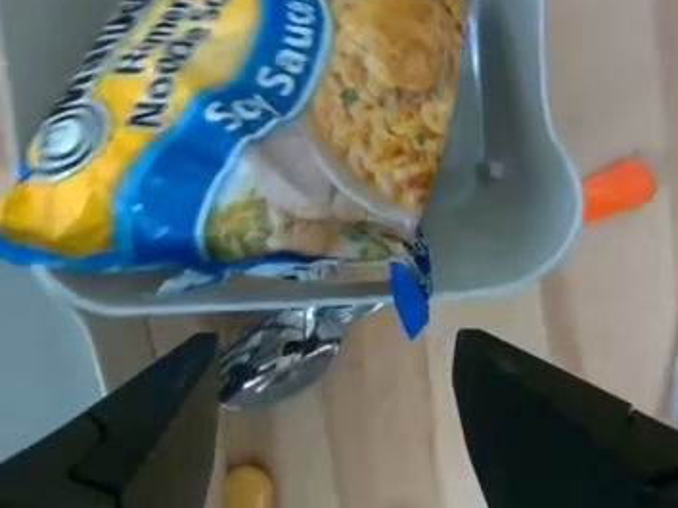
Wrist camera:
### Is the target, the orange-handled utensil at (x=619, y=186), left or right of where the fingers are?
right

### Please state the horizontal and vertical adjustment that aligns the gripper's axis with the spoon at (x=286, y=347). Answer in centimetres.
left 0.9 centimetres, then down 5.4 centimetres

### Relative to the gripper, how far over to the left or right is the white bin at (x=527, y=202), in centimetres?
right 6.0 centimetres

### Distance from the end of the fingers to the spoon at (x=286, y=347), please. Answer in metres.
roughly 0.113 metres

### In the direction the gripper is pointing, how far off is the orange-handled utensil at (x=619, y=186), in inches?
roughly 4.4 inches

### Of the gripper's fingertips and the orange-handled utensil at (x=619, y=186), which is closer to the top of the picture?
the orange-handled utensil at (x=619, y=186)

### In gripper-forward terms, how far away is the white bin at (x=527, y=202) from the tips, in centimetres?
roughly 7.6 centimetres

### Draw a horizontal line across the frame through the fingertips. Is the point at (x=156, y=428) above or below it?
below

